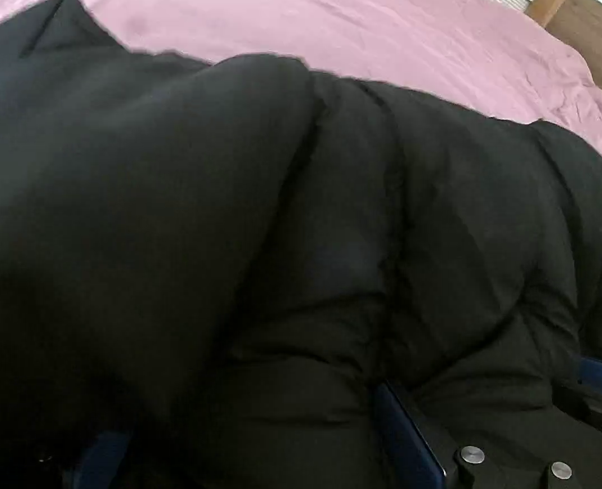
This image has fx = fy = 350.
| camera range to the spot at x=269, y=33 | 0.294 m |
| depth at the pink bedsheet at x=307, y=0 | 0.376 m |
| nearest to cam (the spot at x=392, y=411|the spot at x=378, y=57) | the spot at x=392, y=411 |
| the spot at x=477, y=61 depth value | 0.457 m |
| the spot at x=333, y=39 observed depth | 0.325 m |
| distance camera to the spot at x=418, y=487 | 0.067 m |
